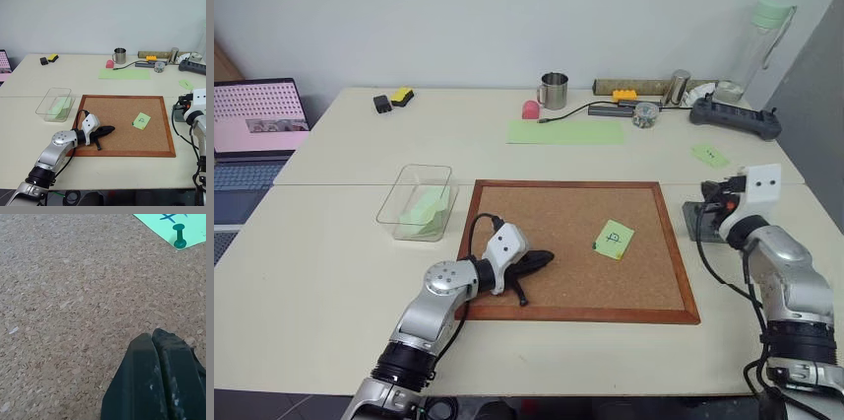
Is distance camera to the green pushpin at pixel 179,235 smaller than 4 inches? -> No.
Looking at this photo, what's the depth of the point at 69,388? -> About 3.8 inches.
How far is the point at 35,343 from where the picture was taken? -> About 4.5 inches.
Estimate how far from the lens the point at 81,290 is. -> About 5.2 inches.
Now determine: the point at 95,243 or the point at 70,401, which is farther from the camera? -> The point at 95,243.
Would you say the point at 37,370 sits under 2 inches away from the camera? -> No.
